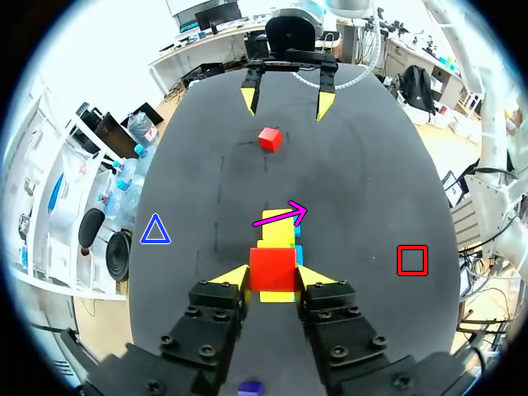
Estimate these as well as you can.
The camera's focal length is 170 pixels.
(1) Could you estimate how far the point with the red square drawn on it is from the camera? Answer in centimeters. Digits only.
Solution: 20.3
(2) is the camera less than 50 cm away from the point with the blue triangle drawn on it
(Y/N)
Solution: Y
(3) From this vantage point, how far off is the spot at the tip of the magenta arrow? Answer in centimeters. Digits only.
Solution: 26.4
